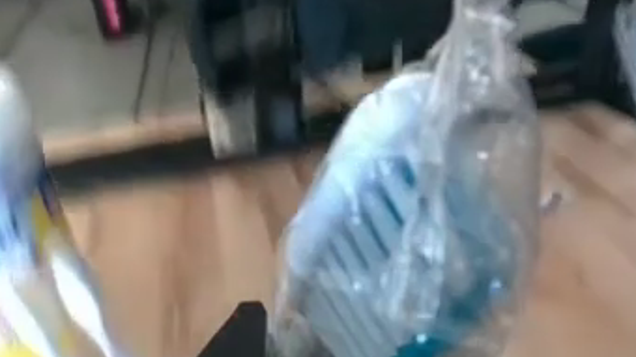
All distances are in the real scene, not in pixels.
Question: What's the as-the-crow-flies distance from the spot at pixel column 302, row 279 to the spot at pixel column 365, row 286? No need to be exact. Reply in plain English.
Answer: I'd say 0.01 m.

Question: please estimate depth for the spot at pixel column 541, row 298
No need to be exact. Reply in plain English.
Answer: That's 0.54 m.

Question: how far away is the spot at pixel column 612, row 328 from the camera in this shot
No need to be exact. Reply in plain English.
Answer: It's 0.50 m away.

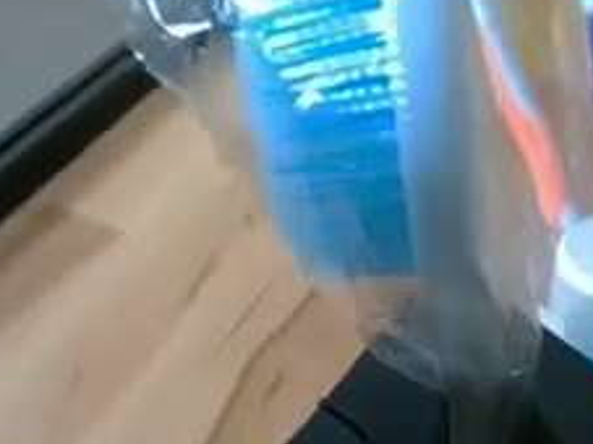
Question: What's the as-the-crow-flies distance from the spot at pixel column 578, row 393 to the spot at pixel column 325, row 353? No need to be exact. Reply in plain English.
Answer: I'd say 0.21 m.

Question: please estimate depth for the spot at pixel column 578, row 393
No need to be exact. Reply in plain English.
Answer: That's 0.08 m.

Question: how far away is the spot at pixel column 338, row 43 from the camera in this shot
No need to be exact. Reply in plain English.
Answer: It's 0.07 m away.

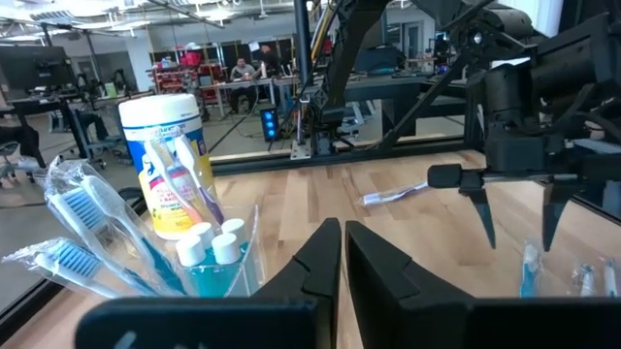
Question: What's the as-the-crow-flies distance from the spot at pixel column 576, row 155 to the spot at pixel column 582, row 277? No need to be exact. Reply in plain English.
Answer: I'd say 0.14 m.

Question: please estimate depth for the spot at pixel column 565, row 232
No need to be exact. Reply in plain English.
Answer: That's 0.41 m.

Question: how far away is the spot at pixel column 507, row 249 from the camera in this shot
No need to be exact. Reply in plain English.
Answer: It's 0.39 m away.

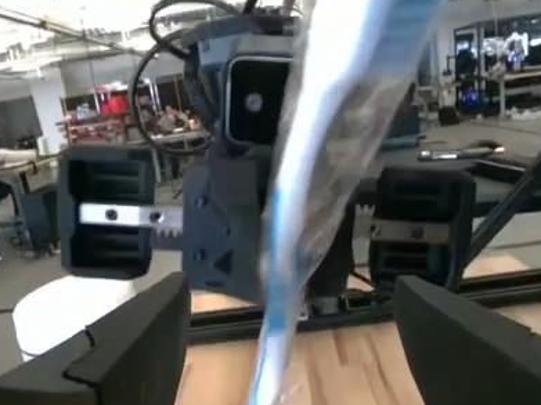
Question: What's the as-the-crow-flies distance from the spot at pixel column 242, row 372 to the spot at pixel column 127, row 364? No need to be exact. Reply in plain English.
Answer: I'd say 0.59 m.

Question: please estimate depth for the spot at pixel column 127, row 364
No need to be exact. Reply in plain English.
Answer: That's 0.07 m.

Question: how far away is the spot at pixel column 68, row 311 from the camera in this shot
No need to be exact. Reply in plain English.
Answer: It's 0.37 m away.

